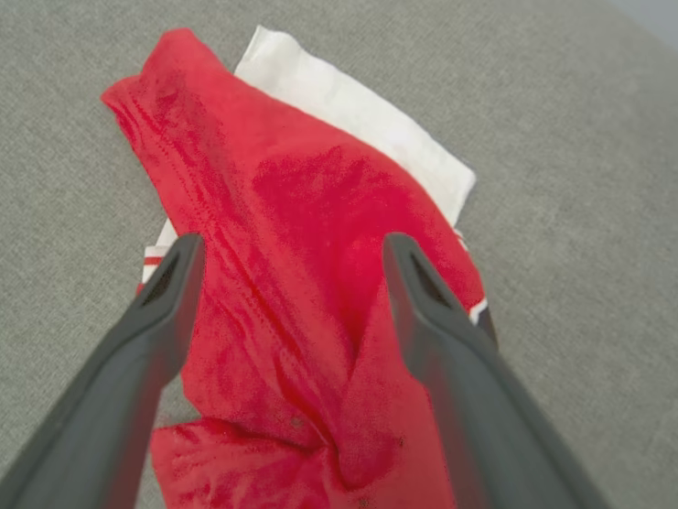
**Tell me the distance between the camera and pixel x=582, y=216.
A. 4.6 cm
B. 14.0 cm
C. 8.0 cm
D. 24.3 cm**
D. 24.3 cm

**How far off is the red garment @ x=290, y=197 from whoever took this picture?
A. 15.8 cm
B. 32.7 cm
C. 22.8 cm**
A. 15.8 cm

**What distance separates pixel x=486, y=221 from the camera?
A. 22.9 cm
B. 49.8 cm
C. 108.1 cm
D. 234.8 cm**
A. 22.9 cm

**how much farther is pixel x=182, y=171 compared to pixel x=477, y=388
A. 11.1 cm
B. 6.1 cm**
A. 11.1 cm

**what depth is pixel x=653, y=144 at
A. 27.1 cm
B. 3.4 cm
C. 13.6 cm
D. 6.9 cm**
A. 27.1 cm

